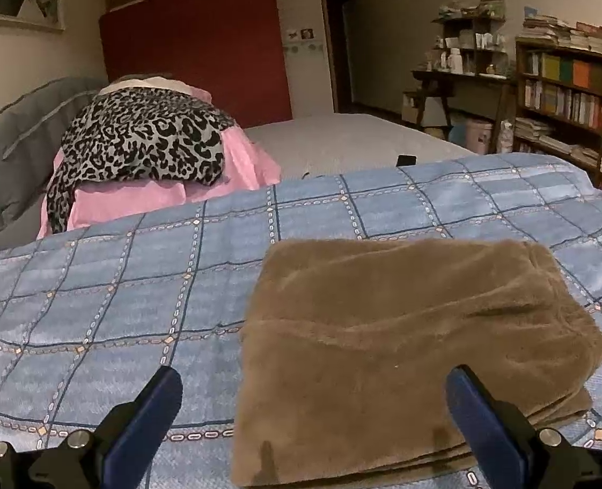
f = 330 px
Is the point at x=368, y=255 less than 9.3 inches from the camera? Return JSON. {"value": false}
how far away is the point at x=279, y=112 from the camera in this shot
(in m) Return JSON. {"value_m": 3.294}
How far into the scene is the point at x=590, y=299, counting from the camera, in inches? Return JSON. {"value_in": 11.7}
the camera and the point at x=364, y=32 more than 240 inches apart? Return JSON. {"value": false}
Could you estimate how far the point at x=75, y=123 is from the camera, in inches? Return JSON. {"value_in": 45.6}
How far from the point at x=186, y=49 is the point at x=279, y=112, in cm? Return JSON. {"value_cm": 122.7}
